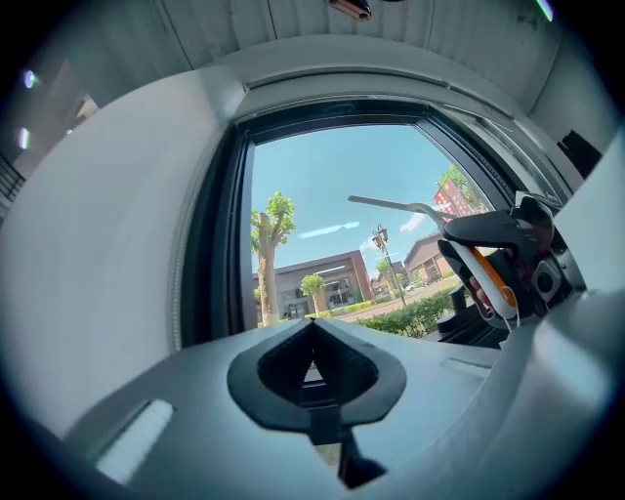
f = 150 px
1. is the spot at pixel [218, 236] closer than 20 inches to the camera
yep
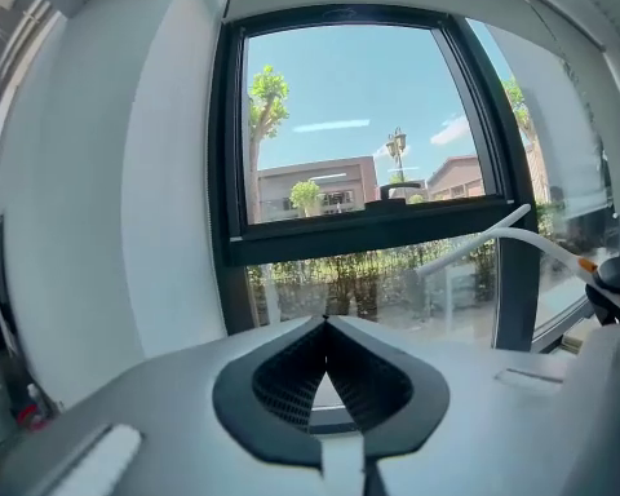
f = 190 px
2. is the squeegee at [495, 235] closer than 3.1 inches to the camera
nope
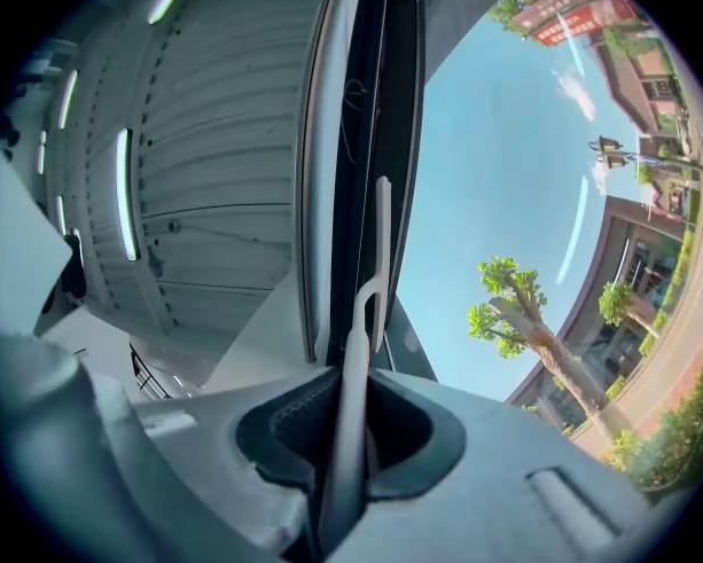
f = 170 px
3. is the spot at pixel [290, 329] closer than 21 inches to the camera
yep
